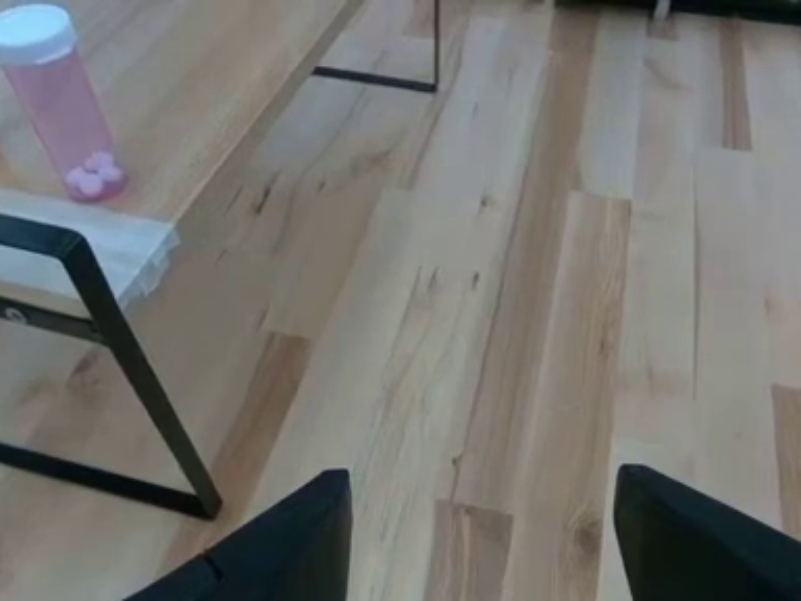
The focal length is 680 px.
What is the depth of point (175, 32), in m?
0.33
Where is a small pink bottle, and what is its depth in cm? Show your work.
Pixel: (28, 34)
Edge pixels: (30, 118), (90, 84)
Size in pixels = √((90 - 30)² + (118 - 84)²) = 69 px
Actual size ≈ 2.3 cm
Depth = focal length × actual size / size in pixels = 680 × 2.3 / 69 = 22.7 cm
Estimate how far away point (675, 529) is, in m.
0.09
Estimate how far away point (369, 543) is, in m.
0.33
